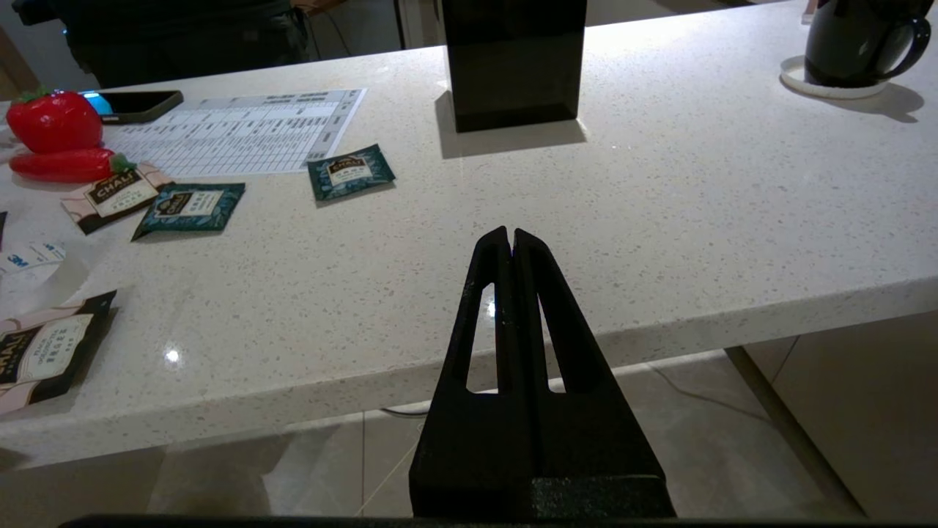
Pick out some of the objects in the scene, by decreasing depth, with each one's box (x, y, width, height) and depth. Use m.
1. black smartphone: [82, 91, 101, 33], 0.644 m
2. white coaster: [780, 55, 108, 45], 0.544 m
3. red chili pepper: [7, 91, 96, 62], 0.520 m
4. red chili pepper: [10, 148, 105, 35], 0.492 m
5. black mug: [805, 0, 129, 88], 0.474 m
6. black box: [440, 0, 147, 132], 0.471 m
7. green tea packet: [308, 144, 87, 56], 0.456 m
8. green tea packet: [132, 183, 113, 58], 0.434 m
9. clear tape roll: [0, 243, 94, 77], 0.369 m

